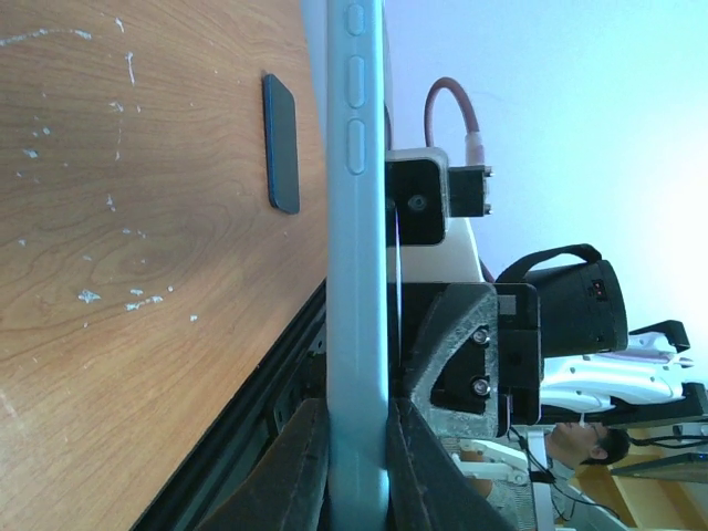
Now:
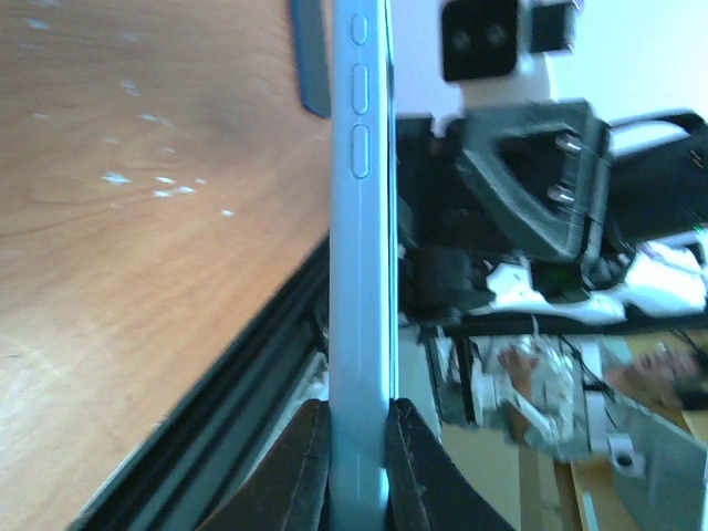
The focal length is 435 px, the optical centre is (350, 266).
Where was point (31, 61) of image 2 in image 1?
[21, 189]
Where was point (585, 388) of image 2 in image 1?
[533, 479]
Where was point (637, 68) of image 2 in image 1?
[568, 183]
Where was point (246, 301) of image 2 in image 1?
[205, 407]
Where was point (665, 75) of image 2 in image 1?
[591, 192]
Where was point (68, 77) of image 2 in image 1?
[54, 201]
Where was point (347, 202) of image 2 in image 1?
moved
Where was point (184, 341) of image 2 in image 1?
[140, 460]
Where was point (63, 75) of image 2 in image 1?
[50, 199]
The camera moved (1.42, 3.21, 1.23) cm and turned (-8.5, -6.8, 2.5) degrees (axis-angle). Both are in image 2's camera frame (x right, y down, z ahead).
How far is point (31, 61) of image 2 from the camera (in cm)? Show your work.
In image 1: (21, 189)
Lens distortion: small
With the camera's turn undone = (21, 189) rotated by (8.5, 6.8, -2.5) degrees = (82, 142)
Shift in y = 142 − 61 = 81 px
Pixels from centre = 142 − 266 = -124 px
Depth = (focal length × move down − pixels from centre × move ahead) / shift = (435 × 3.21 − (-124) × 1.23) / 81 = (1396.35 − (-152.52)) / 81 = 1548.87 / 81 = 19.1 cm
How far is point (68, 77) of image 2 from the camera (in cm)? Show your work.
In image 1: (54, 201)
Lens distortion: small
With the camera's turn undone = (54, 201) rotated by (8.5, 6.8, -2.5) degrees = (113, 152)
Shift in y = 152 − 77 = 75 px
Pixels from centre = 152 − 266 = -114 px
Depth = (focal length × move down − pixels from centre × move ahead) / shift = (435 × 3.21 − (-114) × 1.23) / 75 = (1396.35 − (-140.22)) / 75 = 1536.57 / 75 = 20.5 cm
